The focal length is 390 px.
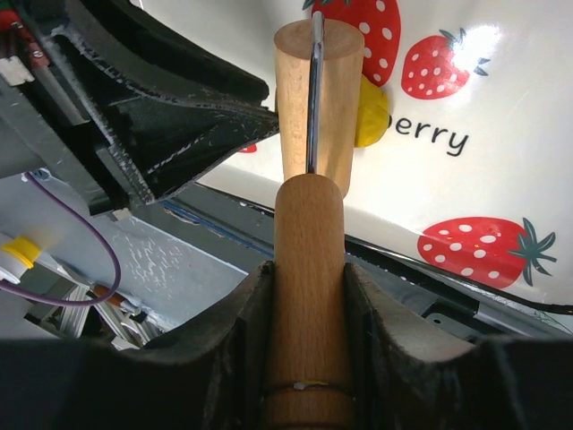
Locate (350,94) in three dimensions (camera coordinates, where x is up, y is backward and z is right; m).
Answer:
(0.056, -0.178, 0.030)

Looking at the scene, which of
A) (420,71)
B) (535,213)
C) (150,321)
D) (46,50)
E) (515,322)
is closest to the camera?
(46,50)

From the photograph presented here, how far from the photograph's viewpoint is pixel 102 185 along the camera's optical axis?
172 mm

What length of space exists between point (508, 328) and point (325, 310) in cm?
26.6

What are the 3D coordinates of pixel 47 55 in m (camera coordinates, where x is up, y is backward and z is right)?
(0.050, -0.127, -0.075)

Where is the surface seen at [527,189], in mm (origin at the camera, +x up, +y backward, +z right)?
(15, -212, 138)

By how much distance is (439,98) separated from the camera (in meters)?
0.199

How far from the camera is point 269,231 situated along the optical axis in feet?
1.215

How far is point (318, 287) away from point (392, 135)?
136 mm

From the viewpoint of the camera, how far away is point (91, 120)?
15.8 cm

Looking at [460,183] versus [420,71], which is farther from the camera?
[460,183]

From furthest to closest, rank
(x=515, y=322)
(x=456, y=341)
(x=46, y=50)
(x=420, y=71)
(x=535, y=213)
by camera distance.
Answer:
(x=515, y=322)
(x=535, y=213)
(x=420, y=71)
(x=46, y=50)
(x=456, y=341)

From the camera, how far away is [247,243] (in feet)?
1.314

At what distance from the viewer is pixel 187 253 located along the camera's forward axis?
1.593 ft

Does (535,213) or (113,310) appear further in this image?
(113,310)

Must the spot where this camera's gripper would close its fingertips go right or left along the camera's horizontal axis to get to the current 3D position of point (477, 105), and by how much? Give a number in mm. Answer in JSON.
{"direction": "right", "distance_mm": 89}

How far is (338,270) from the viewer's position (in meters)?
0.136

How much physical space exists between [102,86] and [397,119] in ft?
0.497

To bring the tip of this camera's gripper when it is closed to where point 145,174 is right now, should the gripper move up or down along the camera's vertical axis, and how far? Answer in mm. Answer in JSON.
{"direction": "up", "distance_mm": 39}

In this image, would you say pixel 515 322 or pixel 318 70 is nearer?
pixel 318 70

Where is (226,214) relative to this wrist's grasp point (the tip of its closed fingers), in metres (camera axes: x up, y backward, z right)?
(0.020, -0.236, -0.067)

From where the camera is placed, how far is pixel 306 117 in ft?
0.592

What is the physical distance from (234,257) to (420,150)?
264mm

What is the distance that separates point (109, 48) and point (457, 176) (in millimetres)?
191

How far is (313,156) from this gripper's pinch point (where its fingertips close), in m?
0.050

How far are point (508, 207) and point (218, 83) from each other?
0.599ft

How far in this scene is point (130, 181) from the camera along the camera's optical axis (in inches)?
7.03
